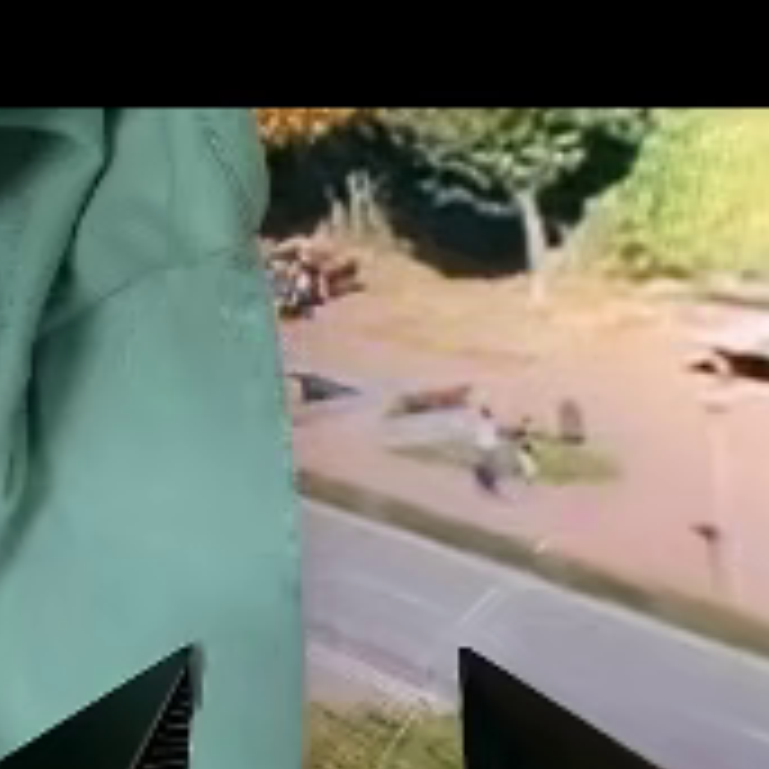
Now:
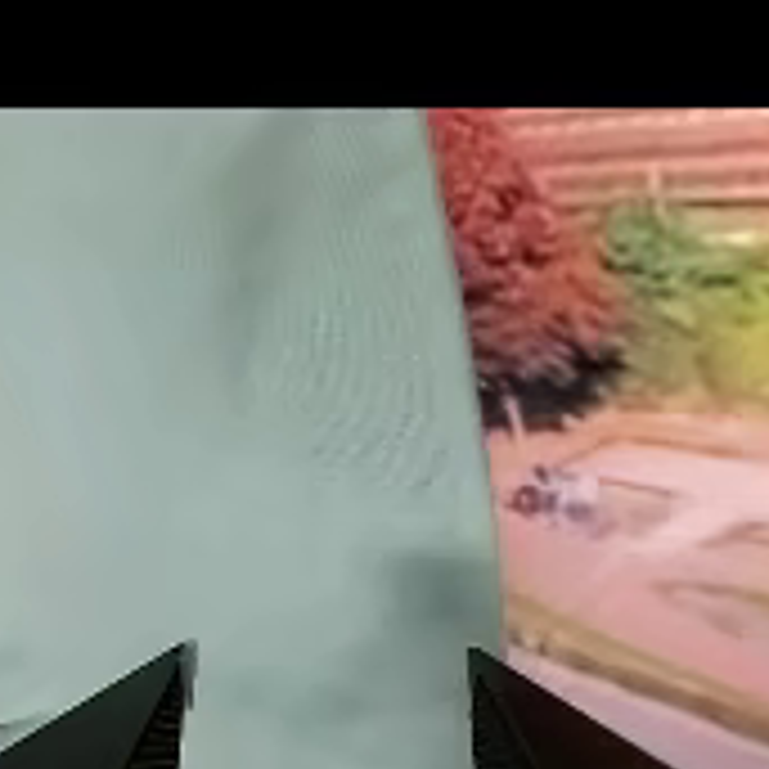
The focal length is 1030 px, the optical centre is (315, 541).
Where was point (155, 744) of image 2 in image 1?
on the gripper
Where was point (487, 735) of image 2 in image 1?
on the gripper
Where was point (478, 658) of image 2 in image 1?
on the gripper
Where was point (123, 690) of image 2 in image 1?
on the gripper
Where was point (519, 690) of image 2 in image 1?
on the gripper
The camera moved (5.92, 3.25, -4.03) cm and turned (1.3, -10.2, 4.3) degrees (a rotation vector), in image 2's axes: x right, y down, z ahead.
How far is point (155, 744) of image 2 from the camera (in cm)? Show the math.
In image 1: it moves with the camera, so can't triangulate
Depth by eye ≈ 14.2 cm
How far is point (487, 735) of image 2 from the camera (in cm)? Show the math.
In image 1: it moves with the camera, so can't triangulate
Depth by eye ≈ 15.1 cm
